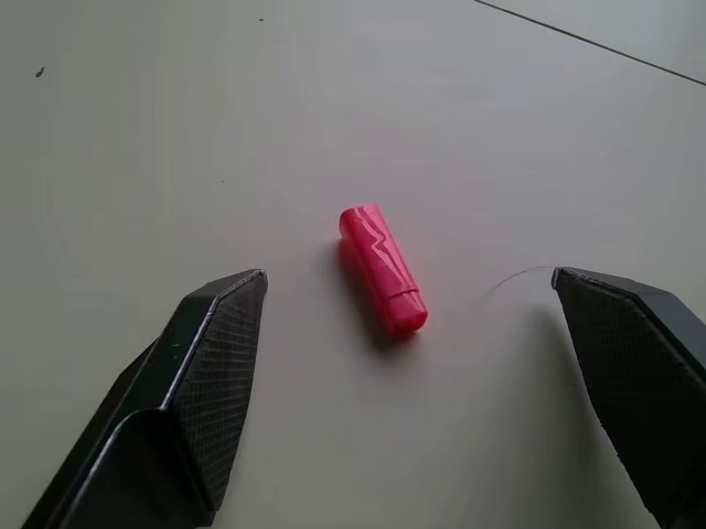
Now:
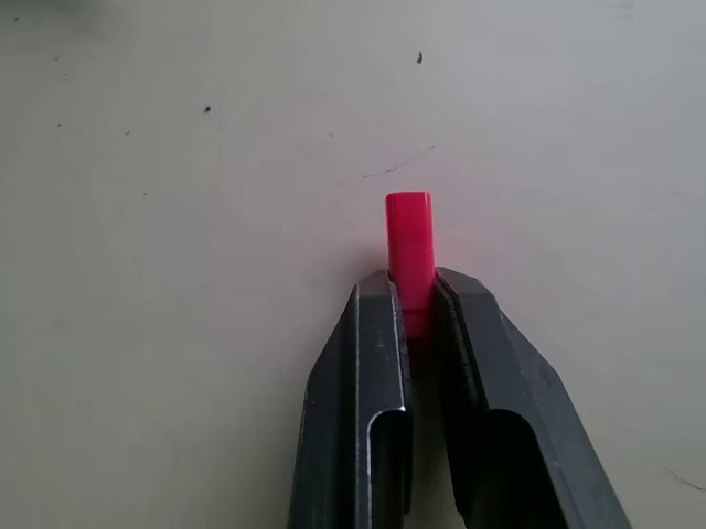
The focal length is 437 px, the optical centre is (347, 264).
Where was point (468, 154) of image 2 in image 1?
[30, 166]
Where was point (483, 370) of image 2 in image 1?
on the gripper
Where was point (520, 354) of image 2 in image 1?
on the gripper
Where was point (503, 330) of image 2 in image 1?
on the gripper
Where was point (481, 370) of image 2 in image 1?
on the gripper
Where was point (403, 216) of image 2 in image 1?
moved
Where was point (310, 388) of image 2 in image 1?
on the gripper
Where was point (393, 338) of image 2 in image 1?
on the gripper
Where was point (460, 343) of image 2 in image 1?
on the gripper
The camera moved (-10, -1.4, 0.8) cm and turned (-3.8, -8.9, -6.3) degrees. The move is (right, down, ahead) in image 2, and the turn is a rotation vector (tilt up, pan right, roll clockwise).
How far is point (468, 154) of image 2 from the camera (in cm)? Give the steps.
Match in image 1: (30, 166)
Lens distortion: small
Without the rotation = (30, 166) rotated by (3.8, 8.9, 6.3) degrees = (132, 117)
Parallax in x = 132 - 468 = -336 px
Pixels from centre = 132 - 347 = -215 px
Depth = (focal length * move right - pixels from centre * move ahead) / parallax = (437 * (-10) - (-215) * 0.8) / (-336) = (-4370 - (-172)) / (-336) = -4198 / (-336) = 12.5 cm
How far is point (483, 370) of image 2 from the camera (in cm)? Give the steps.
Match in image 1: it moves with the camera, so can't triangulate
Depth ~ 6.5 cm
